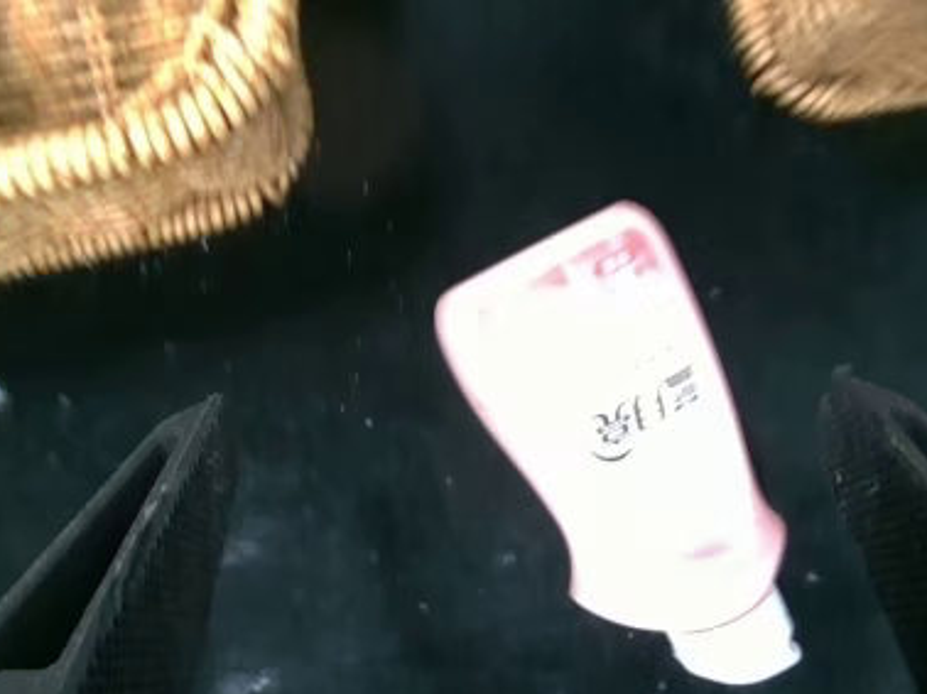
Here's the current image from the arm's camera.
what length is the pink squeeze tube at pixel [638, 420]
It comes to about 95 millimeters.
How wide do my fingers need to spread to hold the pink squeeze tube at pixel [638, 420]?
Around 49 millimeters, I'd say.
